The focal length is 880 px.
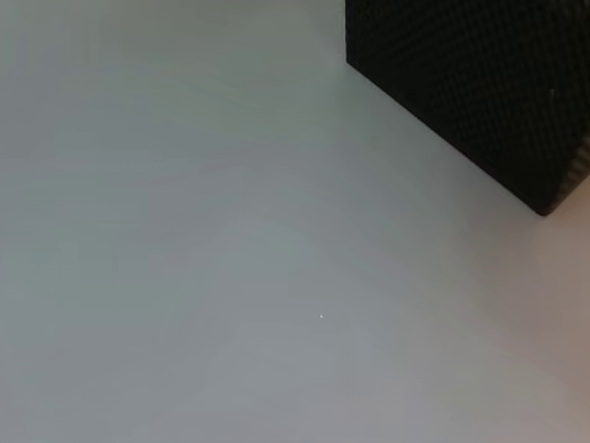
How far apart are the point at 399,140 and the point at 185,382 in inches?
3.37

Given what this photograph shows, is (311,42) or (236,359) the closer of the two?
(236,359)

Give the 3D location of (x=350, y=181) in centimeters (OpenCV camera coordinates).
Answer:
(1.5, -1.1, 23.5)

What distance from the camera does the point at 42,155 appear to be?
0.797ft

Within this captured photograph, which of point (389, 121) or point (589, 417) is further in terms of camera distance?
point (389, 121)

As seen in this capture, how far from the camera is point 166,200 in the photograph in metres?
0.23

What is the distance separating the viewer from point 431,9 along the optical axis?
0.652ft

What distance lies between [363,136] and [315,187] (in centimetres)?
2.0

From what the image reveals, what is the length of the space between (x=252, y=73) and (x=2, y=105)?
0.237 ft

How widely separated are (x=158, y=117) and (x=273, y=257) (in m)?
0.05

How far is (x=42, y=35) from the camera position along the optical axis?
259 millimetres

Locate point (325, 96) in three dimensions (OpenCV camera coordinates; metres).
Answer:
(0.008, -0.035, 0.245)

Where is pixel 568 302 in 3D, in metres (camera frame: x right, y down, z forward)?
(0.066, 0.020, 0.219)

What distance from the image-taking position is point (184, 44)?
255mm

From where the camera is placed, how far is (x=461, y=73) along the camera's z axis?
0.683ft

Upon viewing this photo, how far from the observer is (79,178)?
24.0cm

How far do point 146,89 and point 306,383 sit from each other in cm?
9.6

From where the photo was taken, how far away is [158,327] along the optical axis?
0.22 metres

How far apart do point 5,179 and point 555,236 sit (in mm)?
147

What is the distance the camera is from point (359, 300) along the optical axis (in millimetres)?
222
